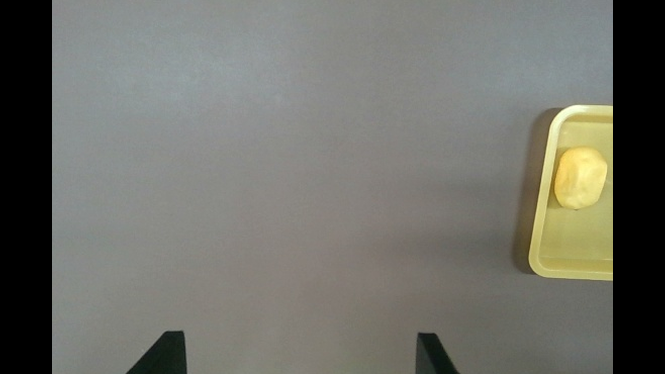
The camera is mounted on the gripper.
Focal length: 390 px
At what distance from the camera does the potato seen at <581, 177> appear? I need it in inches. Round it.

21 inches

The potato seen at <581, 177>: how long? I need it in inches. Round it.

3 inches

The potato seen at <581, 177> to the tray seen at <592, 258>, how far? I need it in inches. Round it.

6 inches

